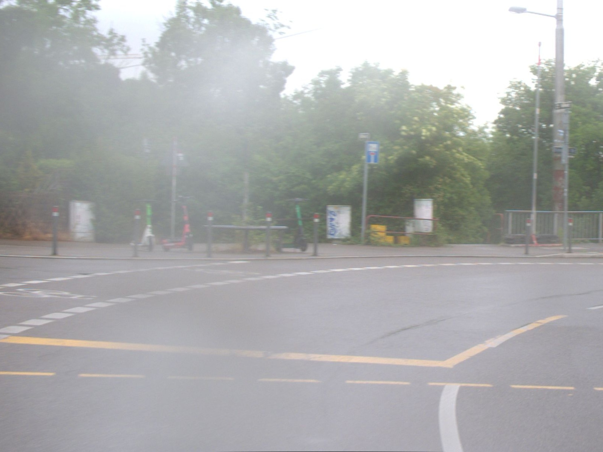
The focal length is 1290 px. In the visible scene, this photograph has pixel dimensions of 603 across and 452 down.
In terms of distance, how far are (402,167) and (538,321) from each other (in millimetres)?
22267

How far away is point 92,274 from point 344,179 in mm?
20660

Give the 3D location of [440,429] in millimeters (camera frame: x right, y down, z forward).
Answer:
(939, 1371, 8741)

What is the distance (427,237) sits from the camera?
125 feet

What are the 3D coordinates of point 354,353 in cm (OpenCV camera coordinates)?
(52, 125, 1275)

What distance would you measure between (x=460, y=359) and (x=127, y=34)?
149 feet

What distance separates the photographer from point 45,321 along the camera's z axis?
556 inches

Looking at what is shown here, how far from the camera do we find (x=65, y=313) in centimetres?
1478

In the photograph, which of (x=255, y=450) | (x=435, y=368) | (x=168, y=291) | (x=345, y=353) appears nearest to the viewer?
(x=255, y=450)

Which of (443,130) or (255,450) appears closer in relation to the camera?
(255,450)

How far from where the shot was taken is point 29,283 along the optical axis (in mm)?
18315

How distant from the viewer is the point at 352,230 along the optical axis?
39.7 metres

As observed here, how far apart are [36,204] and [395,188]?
1179cm

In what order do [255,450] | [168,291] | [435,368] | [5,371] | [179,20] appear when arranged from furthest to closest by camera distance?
[179,20]
[168,291]
[435,368]
[5,371]
[255,450]

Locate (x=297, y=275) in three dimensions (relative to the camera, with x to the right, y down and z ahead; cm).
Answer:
(-7, 88, 2284)

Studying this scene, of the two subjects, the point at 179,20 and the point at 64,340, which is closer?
the point at 64,340

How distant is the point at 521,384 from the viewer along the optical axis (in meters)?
11.4

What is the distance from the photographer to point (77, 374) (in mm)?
10625

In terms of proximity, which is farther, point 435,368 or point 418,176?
point 418,176

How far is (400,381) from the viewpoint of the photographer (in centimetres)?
1100

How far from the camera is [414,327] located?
15.6 meters

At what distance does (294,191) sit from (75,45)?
46.3 ft

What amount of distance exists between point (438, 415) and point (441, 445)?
126cm
